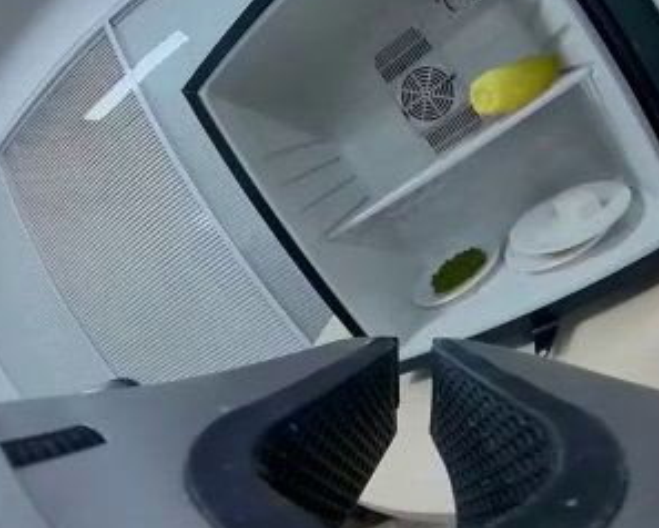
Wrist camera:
Camera distance of the point at [238, 100]? Round it. Answer: 16 in
The point at [464, 269]: less than 27 in from camera? Return a boolean. Answer: true
Tell me how far into the scene the point at [365, 271] sits, measured from the camera. Round it. Answer: 18 in
Now determine: the point at [103, 169] or the point at [360, 271], which is farther from the camera? Answer: the point at [103, 169]
What's the distance from my viewpoint to the point at [293, 338]? Round it. Answer: 62 in
What's the distance from my viewpoint to the point at [207, 251]? Round it. Answer: 60 in
How far is the point at [464, 269] away from the point at [238, 100]? Round it. Answer: 15 in
